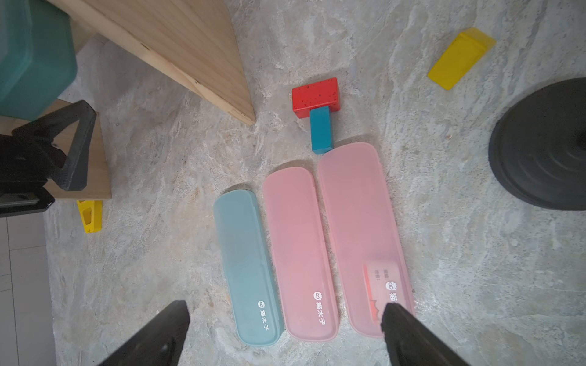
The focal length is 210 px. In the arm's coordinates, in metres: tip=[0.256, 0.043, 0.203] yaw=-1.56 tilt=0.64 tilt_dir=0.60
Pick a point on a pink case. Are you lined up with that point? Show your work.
Pink case: at (298, 243)
Spot straight below the gripper: (341, 241)
Gap right in the image ≈ -0.061 m
Gap up in the image ≈ -0.007 m
Image right, in the arm's axes = (cos(yaw), sin(yaw)) = (cos(-1.56), sin(-1.56)) = (0.011, -1.000)
Image up, in the arm's axes = (-sin(yaw), cos(yaw)) = (1.000, 0.011)
Move = gap right × image right + gap up × image up = -0.061 × (0.011, -1.000) + (-0.007) × (1.000, 0.011) = (-0.008, 0.061) m
New position = tip + move = (0.256, 0.043) + (-0.008, 0.061) = (0.248, 0.104) m
Distance to move = √((-0.008)² + 0.061²) = 0.062 m
Lined up (within 0.02 m)? 0.062 ≥ 0.02, so no
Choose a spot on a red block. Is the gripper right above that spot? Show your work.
Red block: at (314, 95)
Spot straight below the gripper: (341, 241)
Gap right in the image ≈ -0.028 m
Gap up in the image ≈ 0.173 m
Image right, in the arm's axes = (cos(yaw), sin(yaw)) = (cos(-1.56), sin(-1.56)) = (0.011, -1.000)
Image up, in the arm's axes = (-sin(yaw), cos(yaw)) = (1.000, 0.011)
Move = gap right × image right + gap up × image up = -0.028 × (0.011, -1.000) + 0.173 × (1.000, 0.011) = (0.173, 0.030) m
New position = tip + move = (0.256, 0.043) + (0.173, 0.030) = (0.429, 0.073) m
Distance to move = √(0.173² + 0.030²) = 0.176 m
Lined up (within 0.02 m)? 0.176 ≥ 0.02, so no
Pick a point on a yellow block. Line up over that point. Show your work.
Yellow block: at (473, 43)
Spot straight below the gripper: (341, 241)
Gap right in the image ≈ 0.131 m
Gap up in the image ≈ 0.193 m
Image right, in the arm's axes = (cos(yaw), sin(yaw)) = (cos(-1.56), sin(-1.56)) = (0.011, -1.000)
Image up, in the arm's axes = (-sin(yaw), cos(yaw)) = (1.000, 0.011)
Move = gap right × image right + gap up × image up = 0.131 × (0.011, -1.000) + 0.193 × (1.000, 0.011) = (0.194, -0.129) m
New position = tip + move = (0.256, 0.043) + (0.194, -0.129) = (0.450, -0.086) m
Distance to move = √(0.194² + (-0.129)²) = 0.233 m
Already lined up (within 0.02 m)? 0.233 ≥ 0.02, so no
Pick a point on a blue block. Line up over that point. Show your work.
Blue block: at (322, 145)
Spot straight below the gripper: (341, 241)
Gap right in the image ≈ -0.020 m
Gap up in the image ≈ 0.115 m
Image right, in the arm's axes = (cos(yaw), sin(yaw)) = (cos(-1.56), sin(-1.56)) = (0.011, -1.000)
Image up, in the arm's axes = (-sin(yaw), cos(yaw)) = (1.000, 0.011)
Move = gap right × image right + gap up × image up = -0.020 × (0.011, -1.000) + 0.115 × (1.000, 0.011) = (0.115, 0.021) m
New position = tip + move = (0.256, 0.043) + (0.115, 0.021) = (0.371, 0.064) m
Distance to move = √(0.115² + 0.021²) = 0.117 m
Already lined up (within 0.02 m)? 0.117 ≥ 0.02, so no
